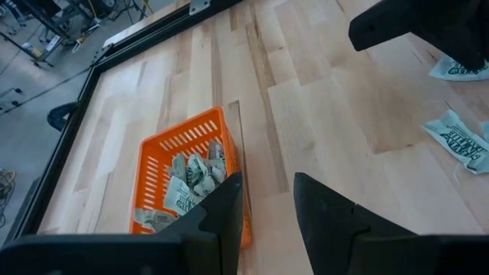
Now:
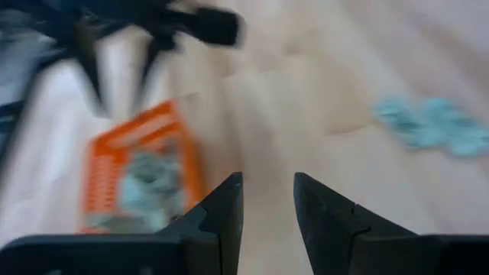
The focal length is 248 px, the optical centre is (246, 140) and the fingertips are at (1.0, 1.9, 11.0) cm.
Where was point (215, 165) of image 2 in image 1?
[256, 173]
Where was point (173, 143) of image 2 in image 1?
[218, 150]
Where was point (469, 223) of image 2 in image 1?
out of view
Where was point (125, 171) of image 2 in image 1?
[171, 172]
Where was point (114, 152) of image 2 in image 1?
[164, 154]
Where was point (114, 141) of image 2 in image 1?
[163, 144]
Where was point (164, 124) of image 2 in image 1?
[209, 130]
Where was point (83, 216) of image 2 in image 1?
[134, 213]
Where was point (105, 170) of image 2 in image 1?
[155, 170]
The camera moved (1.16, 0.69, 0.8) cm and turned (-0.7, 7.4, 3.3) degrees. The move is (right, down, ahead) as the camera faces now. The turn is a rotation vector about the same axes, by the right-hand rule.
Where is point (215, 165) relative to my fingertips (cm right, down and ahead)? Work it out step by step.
In image 1: (256, 173)
Lens distortion: small
Without the rotation = (256, 173) rotated by (0.7, -7.4, -3.3) degrees = (226, 170)
Parallax in x = 226 - 215 = 11 px
Pixels from centre = 226 - 246 = -20 px
Depth = (focal length · move right - pixels from centre · move ahead) / parallax = (248 · 1.16 - (-20) · 0.8) / 11 = (287.68 - (-16)) / 11 = 303.68 / 11 = 27.6 cm
Right of the camera = (x - centre x) · depth / focal length = (215 - 246) · 27.6 / 248 = -3.5 cm
Down from the camera = (y - centre y) · depth / focal length = (165 - 140) · 27.6 / 248 = 2.8 cm
From the fingertips = (right, down, depth) - fingertips = (-3.5, 2.8, 27.6) - (1.0, 1.9, 11.0) = (-4.5, 0.9, 16.6) cm
If I closed now, would that point be between the fingertips? no
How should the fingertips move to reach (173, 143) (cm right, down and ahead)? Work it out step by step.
In image 1: (218, 150)
Lens distortion: small, but there's too little parallax to triangulate reliably
Depth by eye ≈ 28.3 cm
Right of the camera ≈ -8.3 cm
Down from the camera ≈ 0.5 cm
From the fingertips = (right, down, depth) - fingertips = (-8.3, 0.5, 28.3) - (1.0, 1.9, 11.0) = (-9.3, -1.4, 17.3) cm
If I closed now, would that point be between the fingertips? no
